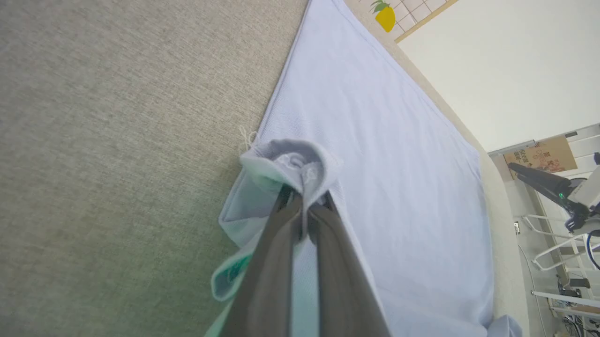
Which is the more distant of the cardboard box at x=546, y=157 and the surface at x=536, y=69? Answer in a sentence.

It would be the cardboard box at x=546, y=157.

Tell which is farther away: the surface at x=427, y=252 or the surface at x=550, y=118. Answer in a sentence.

The surface at x=550, y=118 is further.

which of the surface at x=204, y=173 and the surface at x=489, y=175 does the camera see from farther away
Answer in a sentence.

The surface at x=489, y=175 is further.

How far off is the surface at x=187, y=78 from whoever took this picture in cm? Tell me briefly.

Approximately 13.4 centimeters.

